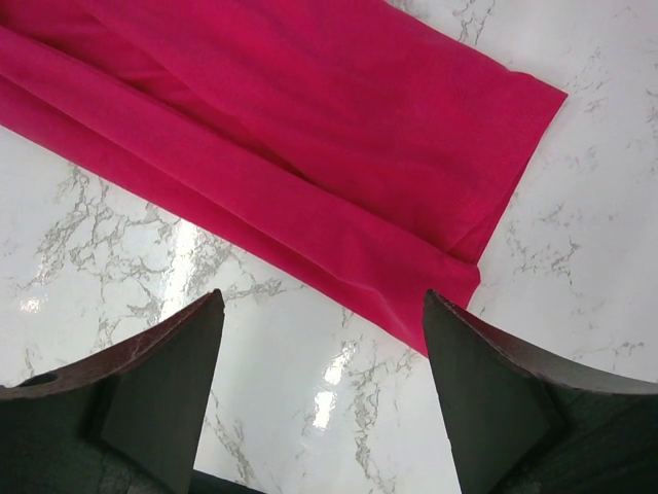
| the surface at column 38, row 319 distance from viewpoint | 12.2 in |
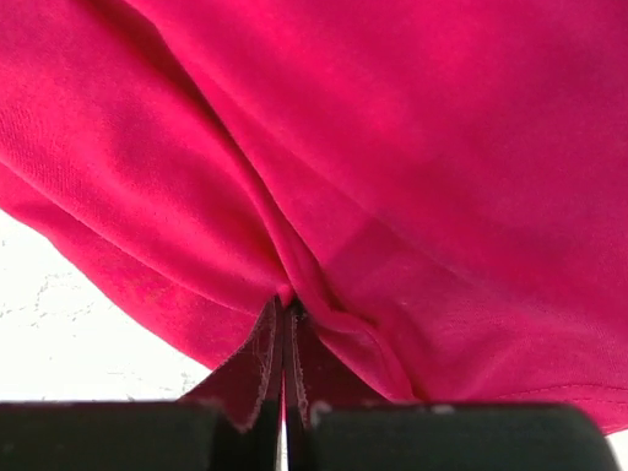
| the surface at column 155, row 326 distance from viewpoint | 6.0 in |
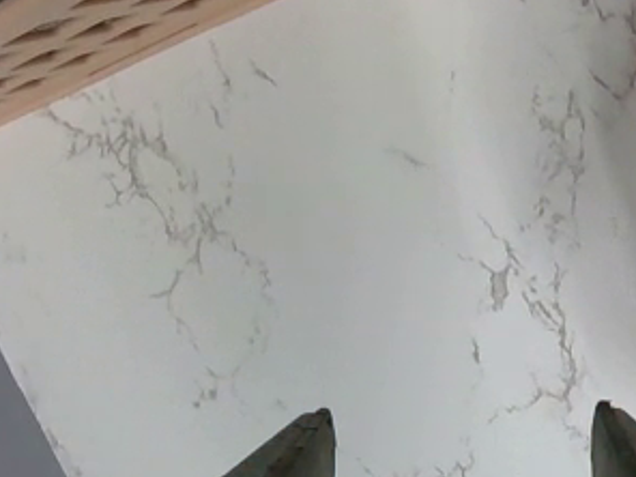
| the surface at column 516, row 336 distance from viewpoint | 8.5 in |
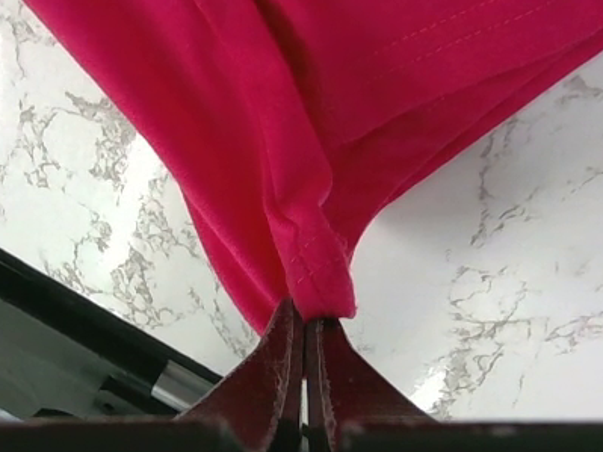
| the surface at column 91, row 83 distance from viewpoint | 8.9 in |
